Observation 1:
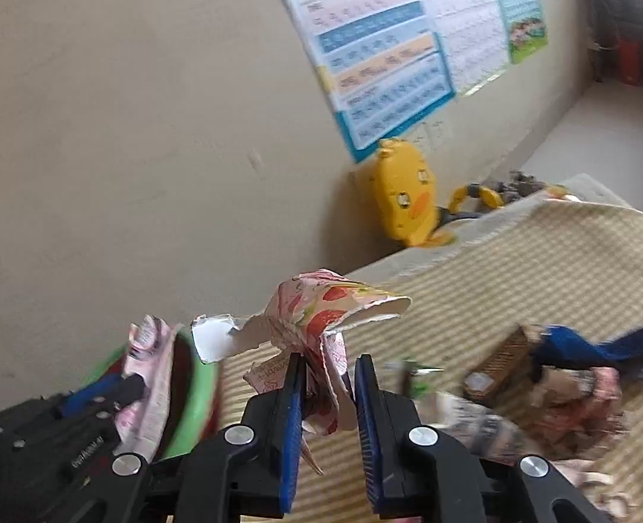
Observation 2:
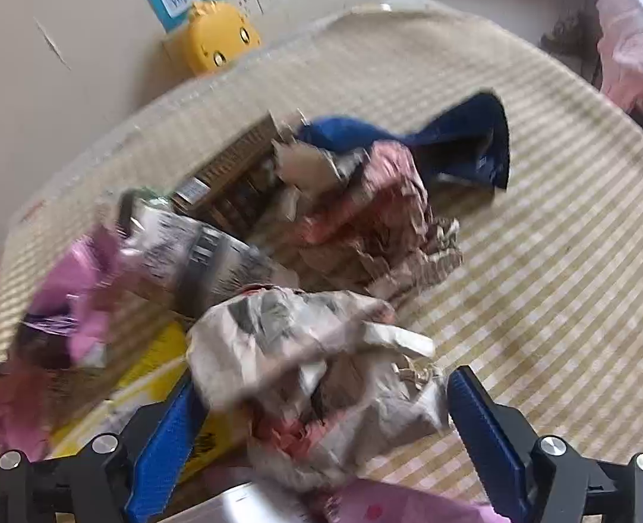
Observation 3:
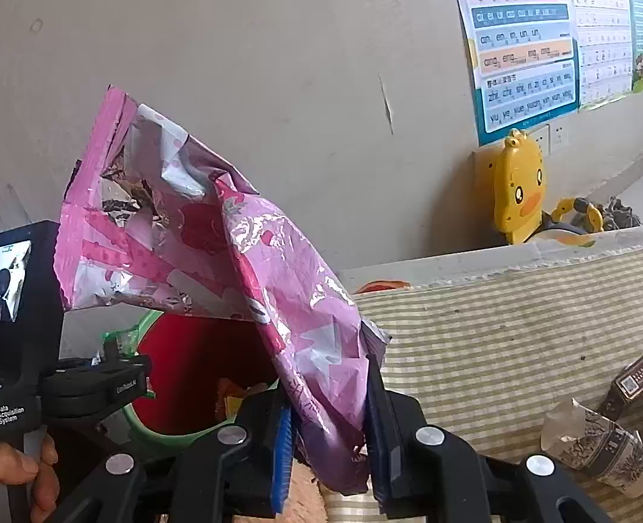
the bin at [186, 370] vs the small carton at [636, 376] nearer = small carton
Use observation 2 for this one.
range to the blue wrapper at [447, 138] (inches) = 6.4
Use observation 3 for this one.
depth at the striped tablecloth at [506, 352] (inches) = 11.0
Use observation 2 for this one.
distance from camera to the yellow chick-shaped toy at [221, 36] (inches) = 22.9
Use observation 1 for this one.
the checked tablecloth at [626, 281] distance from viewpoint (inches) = 10.8
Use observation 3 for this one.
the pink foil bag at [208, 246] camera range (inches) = 4.2
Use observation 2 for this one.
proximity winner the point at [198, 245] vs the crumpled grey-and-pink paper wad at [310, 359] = crumpled grey-and-pink paper wad at [310, 359]
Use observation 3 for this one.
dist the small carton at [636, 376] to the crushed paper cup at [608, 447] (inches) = 2.3
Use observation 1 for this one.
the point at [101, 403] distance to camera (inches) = 7.1
